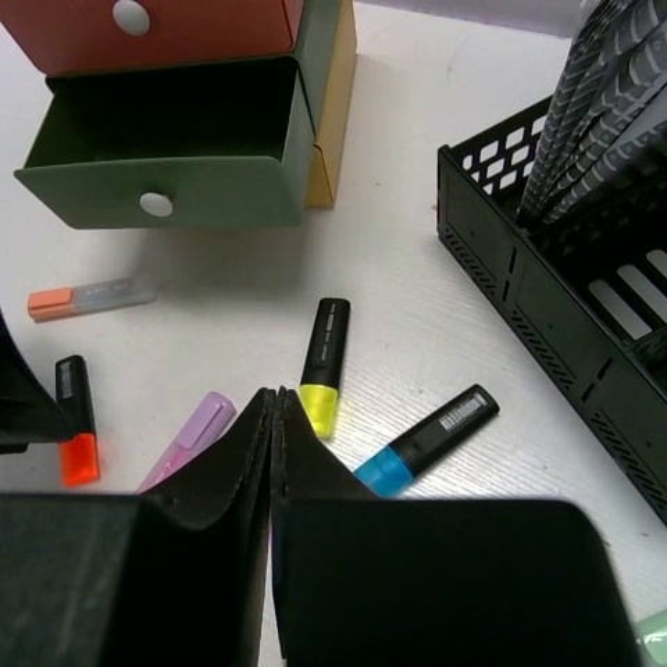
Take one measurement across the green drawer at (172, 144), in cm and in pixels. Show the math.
True span ~ 19.4 cm
Endpoints: (31, 151), (313, 139)
Apparent span = sqrt((313 - 31)**2 + (151 - 139)**2) = 282 px
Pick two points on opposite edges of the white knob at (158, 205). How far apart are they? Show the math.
True span ~ 2.2 cm
Endpoints: (139, 201), (173, 208)
Apparent span = sqrt((173 - 139)**2 + (208 - 201)**2) = 35 px
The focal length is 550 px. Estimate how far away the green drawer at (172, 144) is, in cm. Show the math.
Depth = focal length * true span / apparent span = 550 * 19.4 / 282 = 37.8 cm
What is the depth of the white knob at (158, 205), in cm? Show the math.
Depth = focal length * true span / apparent span = 550 * 2.2 / 35 = 34.6 cm
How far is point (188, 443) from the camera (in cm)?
37.9
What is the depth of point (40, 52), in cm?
35.3
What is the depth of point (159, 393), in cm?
41.9
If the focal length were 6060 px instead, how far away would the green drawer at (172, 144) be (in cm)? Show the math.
Depth = focal length * true span / apparent span = 6060 * 19.4 / 282 = 416.9 cm
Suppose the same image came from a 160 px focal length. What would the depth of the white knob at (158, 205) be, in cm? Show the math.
Depth = focal length * true span / apparent span = 160 * 2.2 / 35 = 10.1 cm
